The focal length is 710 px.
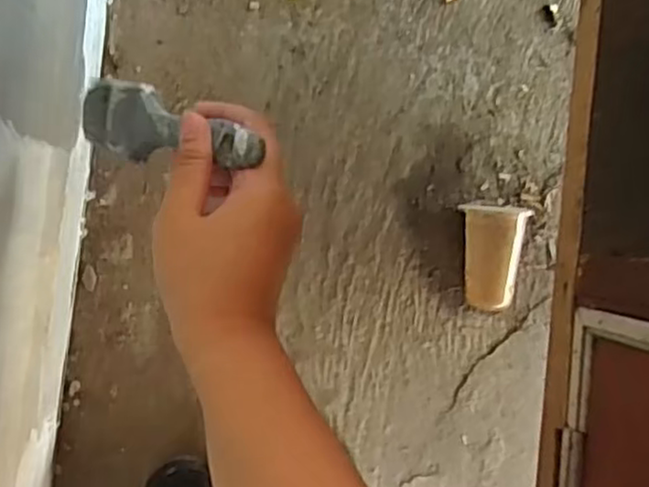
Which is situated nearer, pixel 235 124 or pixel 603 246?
pixel 235 124

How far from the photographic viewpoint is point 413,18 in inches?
38.75

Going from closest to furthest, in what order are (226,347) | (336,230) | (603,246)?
(226,347) < (603,246) < (336,230)

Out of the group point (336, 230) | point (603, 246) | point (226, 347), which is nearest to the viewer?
point (226, 347)

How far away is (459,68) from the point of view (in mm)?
997

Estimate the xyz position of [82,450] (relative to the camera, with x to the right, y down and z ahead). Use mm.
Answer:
(-319, 274, 928)

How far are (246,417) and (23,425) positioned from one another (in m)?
0.469

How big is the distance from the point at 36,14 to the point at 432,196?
581 millimetres

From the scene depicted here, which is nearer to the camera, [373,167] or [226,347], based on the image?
[226,347]

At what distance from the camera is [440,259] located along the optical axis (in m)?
0.996

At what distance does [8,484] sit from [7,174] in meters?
0.320

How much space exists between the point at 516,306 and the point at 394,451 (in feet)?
0.878

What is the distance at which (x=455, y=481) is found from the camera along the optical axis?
1.010 m

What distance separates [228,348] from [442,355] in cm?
69.1

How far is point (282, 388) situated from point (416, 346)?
0.676 meters

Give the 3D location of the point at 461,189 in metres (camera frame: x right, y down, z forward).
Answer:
(0.191, -0.076, 1.003)

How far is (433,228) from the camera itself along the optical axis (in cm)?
99.3

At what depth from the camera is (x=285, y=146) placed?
959 mm

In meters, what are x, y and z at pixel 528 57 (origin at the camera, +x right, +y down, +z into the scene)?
(0.286, -0.262, 1.017)

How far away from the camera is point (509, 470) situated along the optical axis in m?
1.017

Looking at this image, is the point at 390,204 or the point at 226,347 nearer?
the point at 226,347

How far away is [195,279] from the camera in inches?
14.14

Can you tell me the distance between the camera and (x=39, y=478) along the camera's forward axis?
83.7 centimetres
